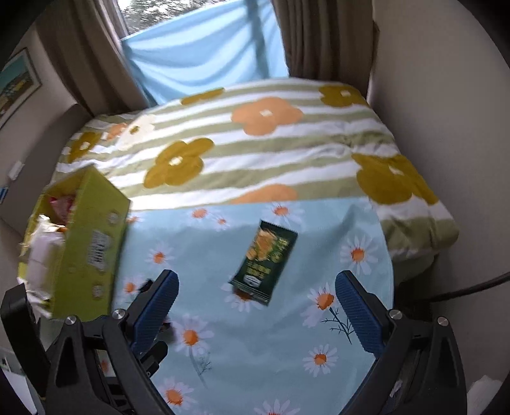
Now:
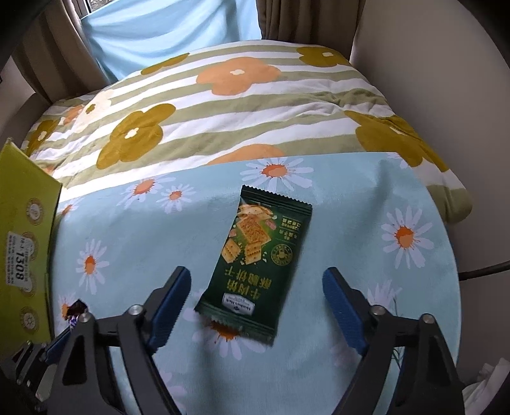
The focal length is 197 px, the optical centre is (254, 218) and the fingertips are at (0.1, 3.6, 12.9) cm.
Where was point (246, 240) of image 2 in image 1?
[259, 248]
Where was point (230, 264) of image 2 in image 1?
[250, 260]
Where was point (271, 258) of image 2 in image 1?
[271, 258]
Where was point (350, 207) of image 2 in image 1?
[322, 235]
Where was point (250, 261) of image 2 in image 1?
[260, 259]
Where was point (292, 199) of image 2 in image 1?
[287, 229]
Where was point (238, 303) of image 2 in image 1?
[252, 280]
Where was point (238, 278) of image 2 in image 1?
[253, 267]
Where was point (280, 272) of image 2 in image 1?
[275, 266]
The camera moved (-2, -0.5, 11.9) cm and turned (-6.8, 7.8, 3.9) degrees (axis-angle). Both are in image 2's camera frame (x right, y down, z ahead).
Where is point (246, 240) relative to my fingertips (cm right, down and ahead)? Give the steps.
Match in image 1: (259, 248)
Lens distortion: small
Without the rotation = (259, 248) rotated by (6.8, -7.8, -3.9) degrees = (233, 225)
Parallax in y = 225 - 240 = -15 px
Pixels from centre = 225 - 218 = 7 px
Depth = (focal length · move down - pixels from centre · move ahead) / parallax = (197 · (-0.5) - 7 · 11.9) / (-15) = (-98.5 - 83.3) / (-15) = -181.8 / (-15) = 12.1 cm
Right of the camera = (x - centre x) · depth / focal length = (246 - 254) · 12.1 / 197 = -0.5 cm
Down from the camera = (y - centre y) · depth / focal length = (240 - 218) · 12.1 / 197 = 1.4 cm
Offset = (right, down, depth) - fingertips = (-0.5, 1.4, 12.1) - (0.1, 3.6, 12.9) = (-0.6, -2.2, -0.8) cm
Between the fingers? no
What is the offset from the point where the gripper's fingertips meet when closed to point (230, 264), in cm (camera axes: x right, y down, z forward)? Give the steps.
Match in image 1: (250, 260)
Lens distortion: small
Without the rotation = (250, 260) rotated by (6.8, -7.8, -3.9) degrees = (225, 237)
Parallax in y = 237 - 264 = -27 px
Pixels from centre = 237 - 218 = 19 px
Depth = (focal length · move down - pixels from centre · move ahead) / parallax = (197 · (-0.5) - 19 · 11.9) / (-27) = (-98.5 - 226.1) / (-27) = -324.6 / (-27) = 12.0 cm
Right of the camera = (x - centre x) · depth / focal length = (230 - 254) · 12.0 / 197 = -1.5 cm
Down from the camera = (y - centre y) · depth / focal length = (264 - 218) · 12.0 / 197 = 2.8 cm
Offset = (right, down, depth) - fingertips = (-1.5, 2.8, 12.0) - (0.1, 3.6, 12.9) = (-1.6, -0.8, -0.9) cm
Between the fingers? yes
